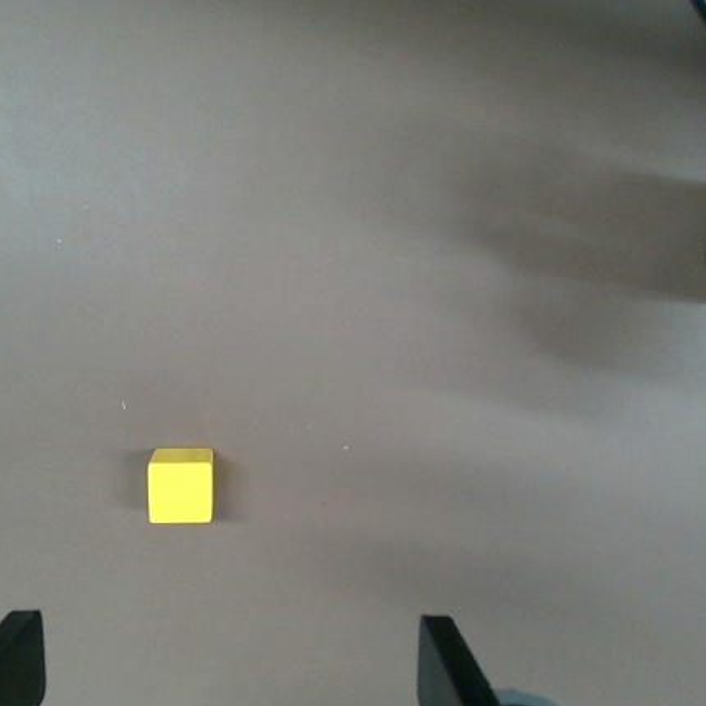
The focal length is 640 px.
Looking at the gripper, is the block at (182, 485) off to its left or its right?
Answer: Left, I think.
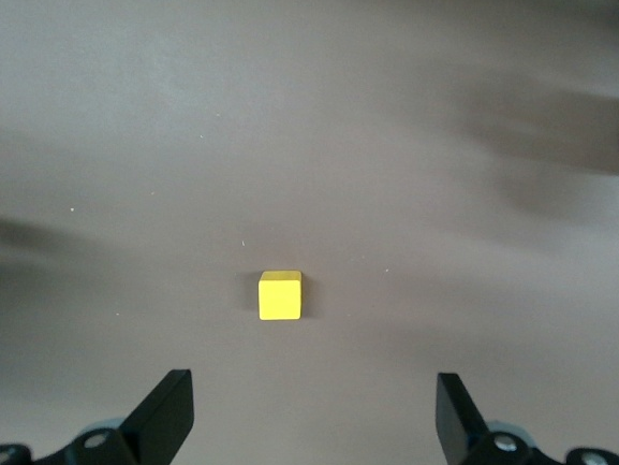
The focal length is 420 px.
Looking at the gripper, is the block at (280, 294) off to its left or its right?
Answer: Left, I think.
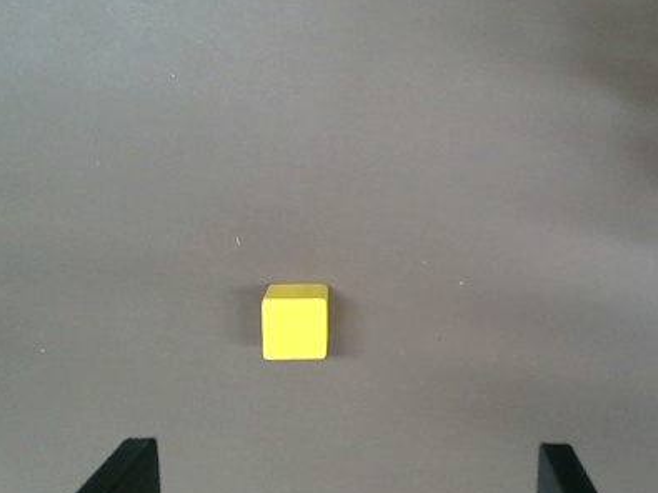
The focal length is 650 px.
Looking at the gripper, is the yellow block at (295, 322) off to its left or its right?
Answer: Left, I think.
